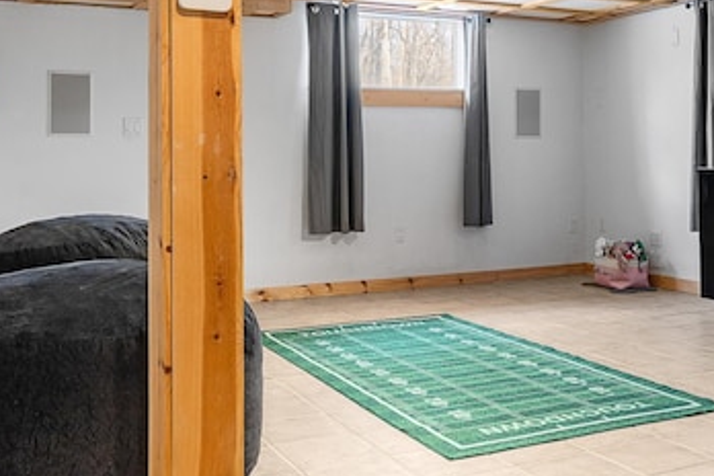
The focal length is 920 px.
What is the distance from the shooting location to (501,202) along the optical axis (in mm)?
8611

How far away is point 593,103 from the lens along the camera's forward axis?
28.7ft

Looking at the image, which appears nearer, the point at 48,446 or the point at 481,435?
the point at 48,446

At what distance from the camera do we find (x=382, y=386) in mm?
4928

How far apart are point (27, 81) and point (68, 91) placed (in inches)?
11.7

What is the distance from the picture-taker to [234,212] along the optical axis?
2.58 m

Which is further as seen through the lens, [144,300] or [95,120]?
[95,120]

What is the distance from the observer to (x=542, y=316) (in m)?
6.77

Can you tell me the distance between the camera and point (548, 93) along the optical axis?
8743 mm

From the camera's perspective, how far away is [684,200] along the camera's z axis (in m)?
7.68

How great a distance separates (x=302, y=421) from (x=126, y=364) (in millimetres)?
1563

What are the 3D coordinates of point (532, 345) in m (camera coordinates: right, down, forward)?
(1.11, 0.68, 5.79)

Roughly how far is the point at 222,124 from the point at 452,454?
1901 millimetres

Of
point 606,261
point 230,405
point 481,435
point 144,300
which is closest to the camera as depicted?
point 230,405

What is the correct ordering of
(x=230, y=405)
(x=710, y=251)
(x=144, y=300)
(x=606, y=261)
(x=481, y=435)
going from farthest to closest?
(x=606, y=261)
(x=710, y=251)
(x=481, y=435)
(x=144, y=300)
(x=230, y=405)

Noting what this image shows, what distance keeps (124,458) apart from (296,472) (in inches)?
35.9

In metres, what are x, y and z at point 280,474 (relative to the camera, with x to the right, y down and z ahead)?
(-0.29, 0.91, 3.67)

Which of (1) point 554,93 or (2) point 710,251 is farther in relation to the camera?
(1) point 554,93

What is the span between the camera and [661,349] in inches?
219

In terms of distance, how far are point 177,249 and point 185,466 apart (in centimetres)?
59

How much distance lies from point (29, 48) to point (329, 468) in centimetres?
479

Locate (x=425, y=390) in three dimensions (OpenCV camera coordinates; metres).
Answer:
(0.36, 0.79, 4.83)

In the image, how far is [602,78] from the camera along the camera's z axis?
8610 mm
